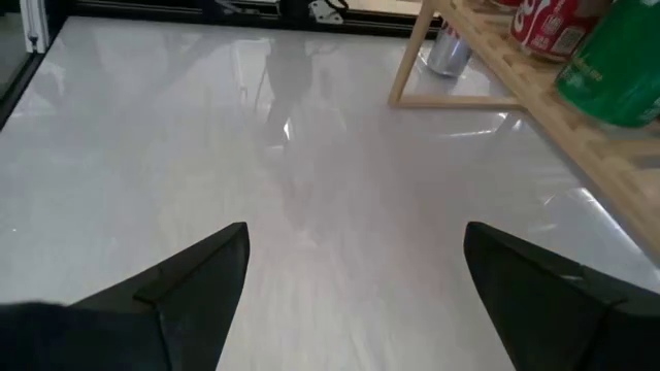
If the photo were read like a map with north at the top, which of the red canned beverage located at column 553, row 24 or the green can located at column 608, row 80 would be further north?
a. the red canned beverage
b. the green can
a
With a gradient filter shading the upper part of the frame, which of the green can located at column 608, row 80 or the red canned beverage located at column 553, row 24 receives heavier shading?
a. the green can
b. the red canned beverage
b
